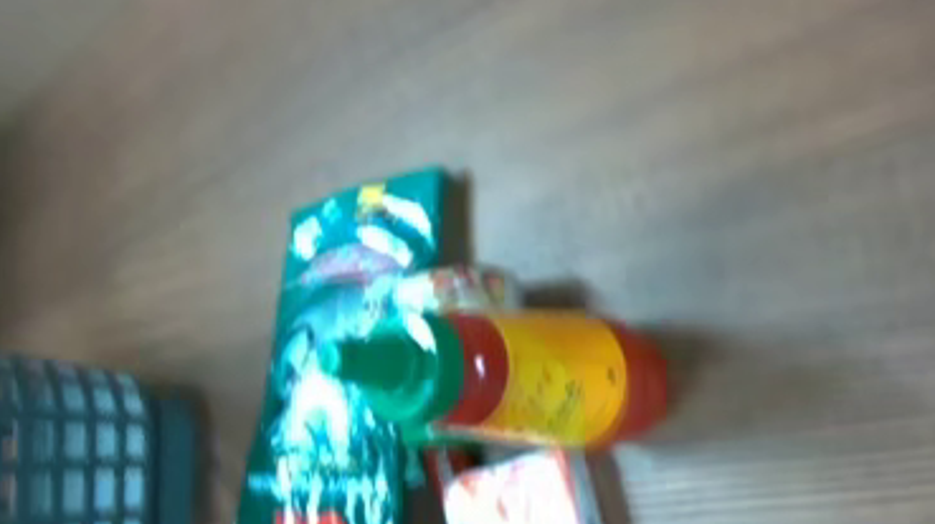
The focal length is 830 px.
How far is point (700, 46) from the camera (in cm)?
39.8
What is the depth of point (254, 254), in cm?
61.7
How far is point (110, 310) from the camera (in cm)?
75.2
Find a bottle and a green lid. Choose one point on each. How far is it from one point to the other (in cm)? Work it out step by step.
Bottle: pixel (523, 375), depth ≈ 30.2 cm
Green lid: pixel (399, 363), depth ≈ 27.5 cm
Offset across the image ≈ 4.3 cm
Depth offset = 30.2 − 27.5 = 2.7 cm
Distance = √(offset across the image² + depth offset²) = √(4.3² + 2.7²) = 5.1 cm
